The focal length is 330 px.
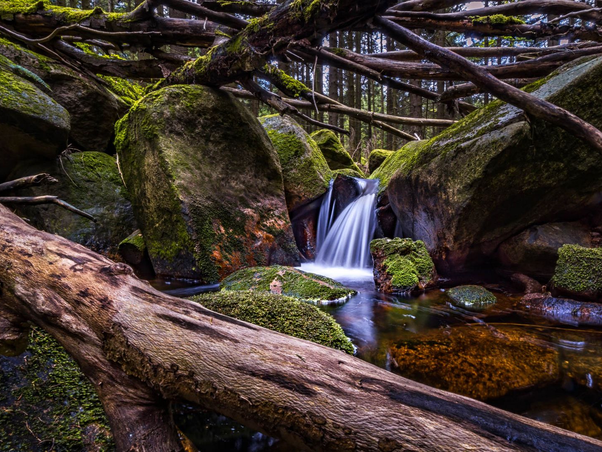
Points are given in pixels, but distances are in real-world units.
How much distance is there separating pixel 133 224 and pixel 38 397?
521 cm

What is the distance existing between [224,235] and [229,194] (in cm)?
77

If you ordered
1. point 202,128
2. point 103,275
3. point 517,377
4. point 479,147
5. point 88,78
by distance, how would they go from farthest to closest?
point 88,78, point 202,128, point 479,147, point 517,377, point 103,275

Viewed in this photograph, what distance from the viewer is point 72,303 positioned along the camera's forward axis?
1.65 metres

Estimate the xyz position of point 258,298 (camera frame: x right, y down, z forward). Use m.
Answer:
(-0.36, 0.63, 2.92)

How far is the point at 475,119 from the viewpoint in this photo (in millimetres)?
5280

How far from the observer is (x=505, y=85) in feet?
11.2

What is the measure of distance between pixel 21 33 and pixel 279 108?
528 centimetres

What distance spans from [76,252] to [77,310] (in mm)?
415

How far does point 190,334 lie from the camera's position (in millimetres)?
1455

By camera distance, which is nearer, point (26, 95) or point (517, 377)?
point (517, 377)

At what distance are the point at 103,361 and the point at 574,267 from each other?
16.6 feet

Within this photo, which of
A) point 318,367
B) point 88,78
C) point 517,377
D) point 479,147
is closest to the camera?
point 318,367

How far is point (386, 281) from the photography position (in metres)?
5.17

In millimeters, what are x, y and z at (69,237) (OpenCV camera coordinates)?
(-3760, 190, 5836)

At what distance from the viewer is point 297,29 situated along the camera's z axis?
351 cm

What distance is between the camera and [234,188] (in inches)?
234

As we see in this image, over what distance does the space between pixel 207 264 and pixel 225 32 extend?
3.65 meters

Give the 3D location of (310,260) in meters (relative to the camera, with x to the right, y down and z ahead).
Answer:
(0.26, 0.78, 7.30)

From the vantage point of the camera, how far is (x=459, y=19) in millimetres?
4346

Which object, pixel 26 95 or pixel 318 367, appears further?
pixel 26 95

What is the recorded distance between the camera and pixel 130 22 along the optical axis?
5.37 meters

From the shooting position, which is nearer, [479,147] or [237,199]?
[479,147]
